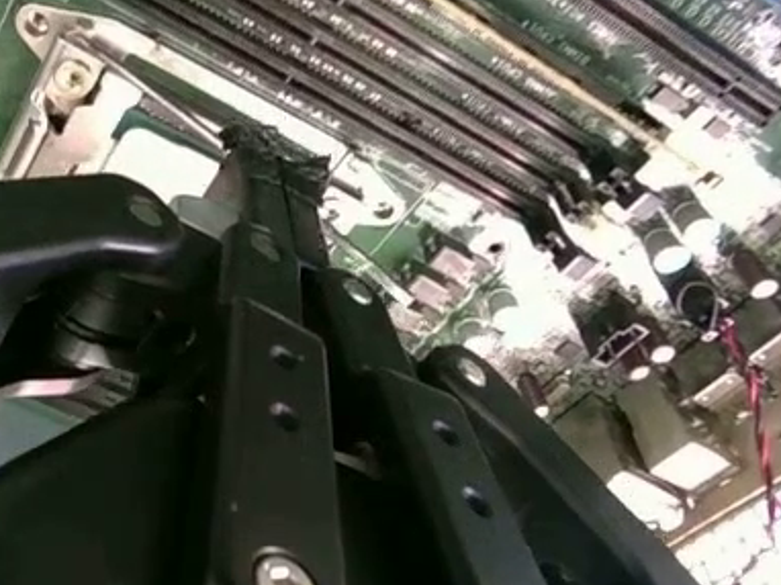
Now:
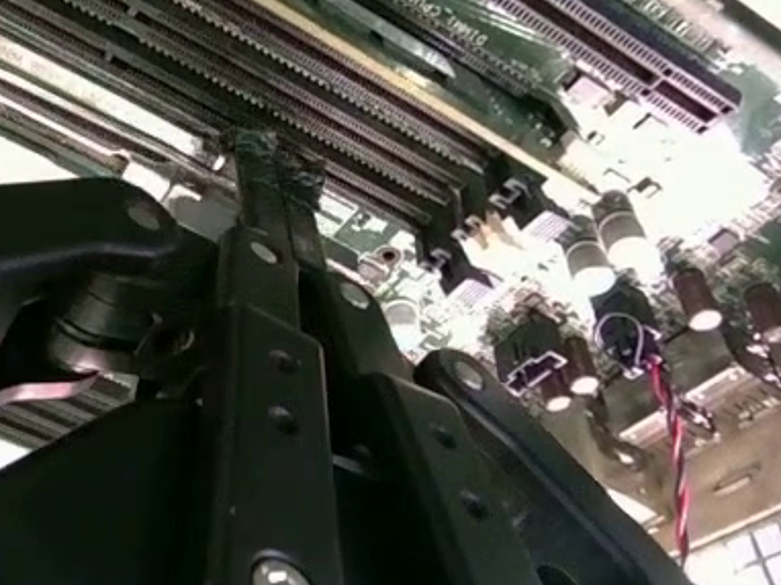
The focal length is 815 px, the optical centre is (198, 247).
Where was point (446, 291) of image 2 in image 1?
[559, 268]
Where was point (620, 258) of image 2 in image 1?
[692, 240]
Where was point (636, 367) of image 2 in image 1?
[712, 330]
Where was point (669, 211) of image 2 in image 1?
[729, 199]
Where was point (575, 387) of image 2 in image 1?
[654, 356]
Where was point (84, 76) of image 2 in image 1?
[260, 97]
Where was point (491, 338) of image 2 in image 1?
[576, 320]
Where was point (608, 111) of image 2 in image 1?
[683, 115]
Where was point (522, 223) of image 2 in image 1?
[625, 205]
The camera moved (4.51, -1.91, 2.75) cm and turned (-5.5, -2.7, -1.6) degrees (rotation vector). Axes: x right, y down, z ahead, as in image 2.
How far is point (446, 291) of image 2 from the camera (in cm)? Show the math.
Same point in image 1: (559, 268)
Lens distortion: small
With the camera's turn undone = (559, 268) rotated by (5.5, 2.7, 1.6) degrees = (607, 200)
Parallax in x = 607 - 446 = 161 px
Pixels from centre = 607 - 198 = 409 px
Depth = (focal length · move right - pixels from centre · move ahead) / parallax = (815 · 4.51 - 409 · 2.75) / 161 = (3675.65 - 1124.75) / 161 = 2550.9 / 161 = 15.8 cm
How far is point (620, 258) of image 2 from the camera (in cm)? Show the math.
Same point in image 1: (692, 240)
Lens distortion: small
With the camera's turn undone = (692, 240) rotated by (5.5, 2.7, 1.6) degrees = (750, 175)
Parallax in x = 750 - 620 = 130 px
Pixels from centre = 750 - 198 = 552 px
Depth = (focal length · move right - pixels from centre · move ahead) / parallax = (815 · 4.51 - 552 · 2.75) / 130 = (3675.65 - 1518) / 130 = 2157.65 / 130 = 16.6 cm
